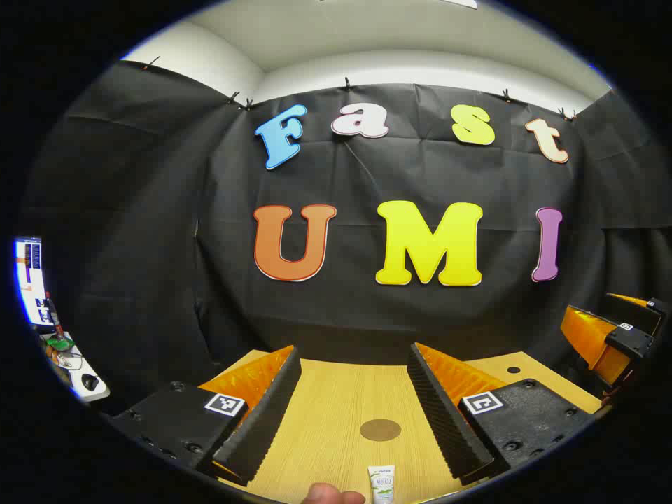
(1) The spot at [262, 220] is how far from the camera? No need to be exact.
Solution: around 79 cm
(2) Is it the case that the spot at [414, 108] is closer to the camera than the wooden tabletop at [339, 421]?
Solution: no
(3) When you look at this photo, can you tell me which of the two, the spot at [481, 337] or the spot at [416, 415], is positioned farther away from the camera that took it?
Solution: the spot at [481, 337]
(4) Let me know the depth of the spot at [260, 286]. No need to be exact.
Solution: around 76 cm
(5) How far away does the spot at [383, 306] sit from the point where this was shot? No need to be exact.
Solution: around 69 cm
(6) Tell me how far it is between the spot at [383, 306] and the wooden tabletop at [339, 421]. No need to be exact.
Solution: around 43 cm
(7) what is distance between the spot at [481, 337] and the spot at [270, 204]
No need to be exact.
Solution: around 95 cm
